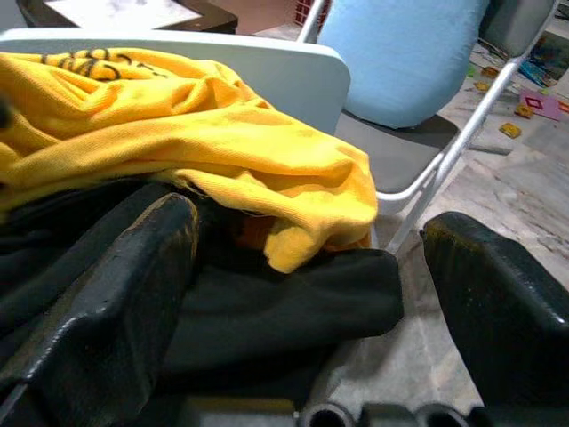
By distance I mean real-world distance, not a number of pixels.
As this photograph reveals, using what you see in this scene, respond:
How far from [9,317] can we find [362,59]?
710 mm

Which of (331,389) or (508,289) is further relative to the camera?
(331,389)

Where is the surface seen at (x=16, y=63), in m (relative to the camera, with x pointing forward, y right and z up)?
(0.185, -0.140, 0.078)

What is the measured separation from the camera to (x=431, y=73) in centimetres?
66.1

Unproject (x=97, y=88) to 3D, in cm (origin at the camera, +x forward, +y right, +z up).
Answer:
(22.2, -11.7, 7.8)

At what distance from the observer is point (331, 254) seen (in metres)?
0.237

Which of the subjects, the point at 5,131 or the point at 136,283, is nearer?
the point at 136,283

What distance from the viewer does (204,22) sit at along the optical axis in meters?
0.896

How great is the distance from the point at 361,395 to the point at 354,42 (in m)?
0.758

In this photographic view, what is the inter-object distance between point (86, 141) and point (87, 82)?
0.053m

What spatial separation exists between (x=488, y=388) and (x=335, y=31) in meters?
0.773

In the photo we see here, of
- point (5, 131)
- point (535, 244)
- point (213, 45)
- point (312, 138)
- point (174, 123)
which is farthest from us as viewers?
point (535, 244)

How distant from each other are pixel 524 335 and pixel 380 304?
0.149m

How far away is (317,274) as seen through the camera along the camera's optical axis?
0.214 m

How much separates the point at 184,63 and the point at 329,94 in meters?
0.211

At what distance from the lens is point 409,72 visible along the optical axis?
67.6cm

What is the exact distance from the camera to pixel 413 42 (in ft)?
2.171

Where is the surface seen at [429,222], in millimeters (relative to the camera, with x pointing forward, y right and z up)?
(103, 42, -3)

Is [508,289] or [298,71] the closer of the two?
[508,289]

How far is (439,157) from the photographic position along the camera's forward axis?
0.717 meters

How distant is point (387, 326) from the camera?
0.209 metres

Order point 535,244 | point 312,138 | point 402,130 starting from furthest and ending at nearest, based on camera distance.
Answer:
1. point 535,244
2. point 402,130
3. point 312,138

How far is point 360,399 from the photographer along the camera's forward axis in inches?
31.28
